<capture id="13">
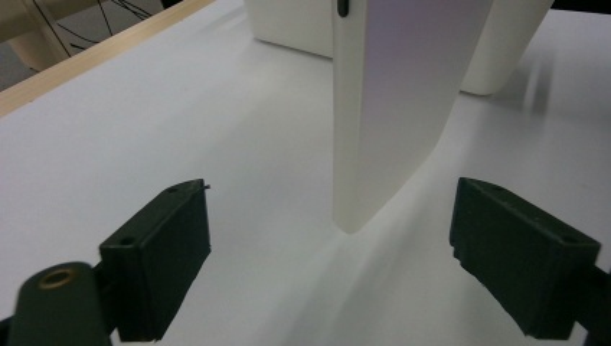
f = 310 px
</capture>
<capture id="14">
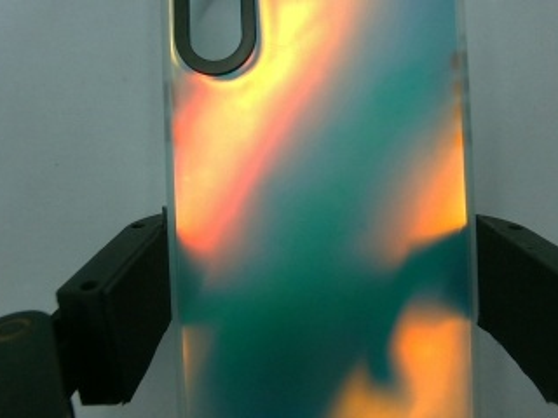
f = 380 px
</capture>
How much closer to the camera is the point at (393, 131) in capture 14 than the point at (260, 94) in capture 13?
210 millimetres
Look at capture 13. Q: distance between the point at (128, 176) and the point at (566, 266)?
247 millimetres
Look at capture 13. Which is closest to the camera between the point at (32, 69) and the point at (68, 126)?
The point at (68, 126)
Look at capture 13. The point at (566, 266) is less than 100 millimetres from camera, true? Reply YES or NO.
YES
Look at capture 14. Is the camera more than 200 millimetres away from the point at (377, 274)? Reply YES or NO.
NO
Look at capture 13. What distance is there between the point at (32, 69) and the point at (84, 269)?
2223 millimetres
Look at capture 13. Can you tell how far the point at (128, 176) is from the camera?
229 millimetres
